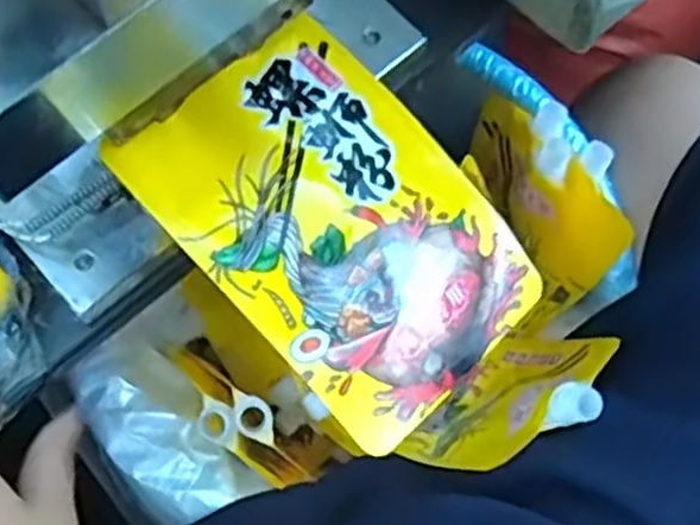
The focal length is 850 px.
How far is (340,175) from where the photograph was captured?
36.1 cm

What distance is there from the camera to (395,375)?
0.34 metres

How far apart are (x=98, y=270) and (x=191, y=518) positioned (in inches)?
7.19

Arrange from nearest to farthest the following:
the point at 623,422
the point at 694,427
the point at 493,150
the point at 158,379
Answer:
the point at 694,427 < the point at 623,422 < the point at 158,379 < the point at 493,150

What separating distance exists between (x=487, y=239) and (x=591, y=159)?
21.5 cm

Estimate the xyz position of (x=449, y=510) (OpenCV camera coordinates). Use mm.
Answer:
(52, 129, 438)

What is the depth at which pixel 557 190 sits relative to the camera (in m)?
0.56

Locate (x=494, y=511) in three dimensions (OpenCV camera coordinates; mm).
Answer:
(69, 119, 402)

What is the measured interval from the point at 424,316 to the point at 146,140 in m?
0.14

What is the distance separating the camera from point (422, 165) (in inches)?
14.82

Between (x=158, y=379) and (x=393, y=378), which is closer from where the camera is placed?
(x=393, y=378)

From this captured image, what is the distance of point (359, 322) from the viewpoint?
345mm

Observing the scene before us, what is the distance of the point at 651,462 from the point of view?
38.2 cm

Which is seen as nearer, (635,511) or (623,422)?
(635,511)

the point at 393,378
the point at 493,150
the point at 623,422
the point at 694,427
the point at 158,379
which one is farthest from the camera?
the point at 493,150

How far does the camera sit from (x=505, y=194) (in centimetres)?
60.6

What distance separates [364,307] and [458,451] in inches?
7.23

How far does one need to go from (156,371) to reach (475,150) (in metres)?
0.28

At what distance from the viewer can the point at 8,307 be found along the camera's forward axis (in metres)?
0.39

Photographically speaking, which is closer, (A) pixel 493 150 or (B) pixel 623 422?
(B) pixel 623 422

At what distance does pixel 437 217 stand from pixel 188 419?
243mm

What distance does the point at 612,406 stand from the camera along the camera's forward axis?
449mm

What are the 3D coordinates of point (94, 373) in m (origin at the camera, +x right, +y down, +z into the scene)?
(-0.159, 0.070, 0.525)
